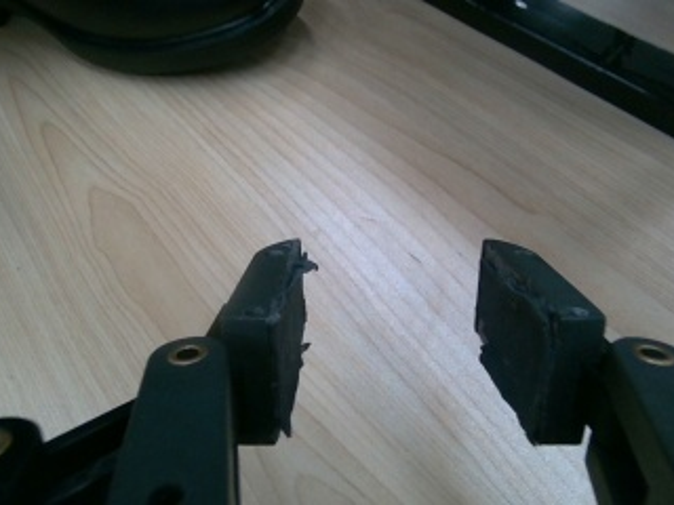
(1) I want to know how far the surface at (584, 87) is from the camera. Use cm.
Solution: 20.2cm
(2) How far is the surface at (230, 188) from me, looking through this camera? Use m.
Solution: 0.205m
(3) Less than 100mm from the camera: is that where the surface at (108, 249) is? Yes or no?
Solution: no
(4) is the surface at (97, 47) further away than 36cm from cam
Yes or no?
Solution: no
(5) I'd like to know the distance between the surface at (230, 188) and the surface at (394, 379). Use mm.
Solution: 110mm
